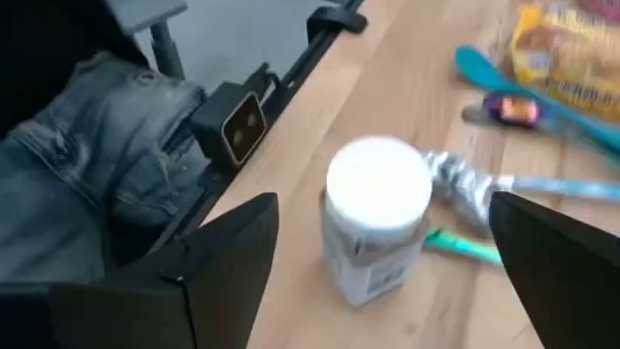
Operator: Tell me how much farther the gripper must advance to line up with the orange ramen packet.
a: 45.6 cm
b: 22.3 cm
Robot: b
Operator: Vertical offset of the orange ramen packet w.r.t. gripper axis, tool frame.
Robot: Up: 0.9 cm
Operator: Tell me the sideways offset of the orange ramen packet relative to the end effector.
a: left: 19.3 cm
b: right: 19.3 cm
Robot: b
